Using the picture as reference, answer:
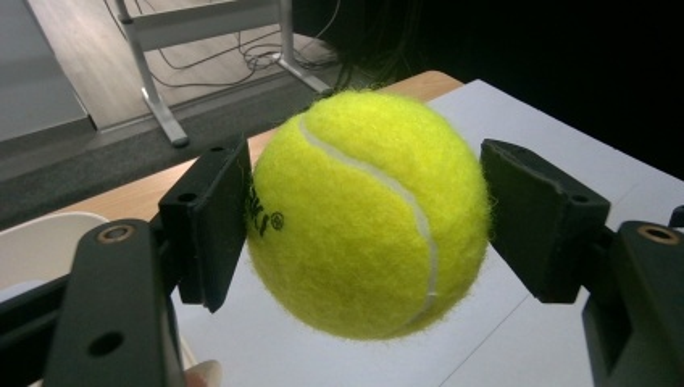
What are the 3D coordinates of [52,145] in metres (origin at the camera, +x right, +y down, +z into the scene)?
(-1.212, -0.200, 1.454)

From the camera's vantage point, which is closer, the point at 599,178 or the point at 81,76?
the point at 599,178

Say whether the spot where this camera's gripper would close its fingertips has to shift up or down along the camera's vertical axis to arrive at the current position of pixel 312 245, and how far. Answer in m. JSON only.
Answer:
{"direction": "down", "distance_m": 0.017}

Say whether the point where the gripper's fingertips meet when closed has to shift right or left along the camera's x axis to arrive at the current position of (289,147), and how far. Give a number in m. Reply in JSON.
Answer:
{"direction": "left", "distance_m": 0.018}

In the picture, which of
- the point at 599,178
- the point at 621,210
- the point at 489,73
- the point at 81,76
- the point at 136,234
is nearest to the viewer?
the point at 136,234

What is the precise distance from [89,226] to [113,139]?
158.2 centimetres

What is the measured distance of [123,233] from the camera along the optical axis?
0.074m

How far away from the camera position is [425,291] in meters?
0.085

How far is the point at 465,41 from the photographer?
136.3 centimetres

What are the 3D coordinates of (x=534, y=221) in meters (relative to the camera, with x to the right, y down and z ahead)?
(0.047, 0.007, 0.086)

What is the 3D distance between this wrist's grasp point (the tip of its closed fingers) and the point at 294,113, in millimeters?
1705

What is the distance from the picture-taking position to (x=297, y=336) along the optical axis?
29.8 cm

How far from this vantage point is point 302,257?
8.7cm

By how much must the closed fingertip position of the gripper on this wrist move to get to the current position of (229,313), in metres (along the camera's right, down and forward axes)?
(-0.103, 0.110, 0.199)

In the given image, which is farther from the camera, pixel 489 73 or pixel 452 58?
pixel 452 58

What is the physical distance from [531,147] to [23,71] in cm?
164.8

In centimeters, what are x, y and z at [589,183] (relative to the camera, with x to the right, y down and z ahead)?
(33.3, -1.4, 46.7)

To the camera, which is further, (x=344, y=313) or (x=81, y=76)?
(x=81, y=76)

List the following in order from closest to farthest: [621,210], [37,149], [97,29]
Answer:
[621,210] → [37,149] → [97,29]

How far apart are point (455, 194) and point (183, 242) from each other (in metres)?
0.065

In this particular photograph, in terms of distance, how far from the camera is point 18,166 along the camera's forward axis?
1.355 metres

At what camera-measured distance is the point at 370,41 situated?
1829 millimetres

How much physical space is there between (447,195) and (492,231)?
0.029m

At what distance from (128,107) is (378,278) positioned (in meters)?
1.975

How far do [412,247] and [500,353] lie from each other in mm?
280

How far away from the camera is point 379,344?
29.8cm

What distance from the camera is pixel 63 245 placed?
0.204 m
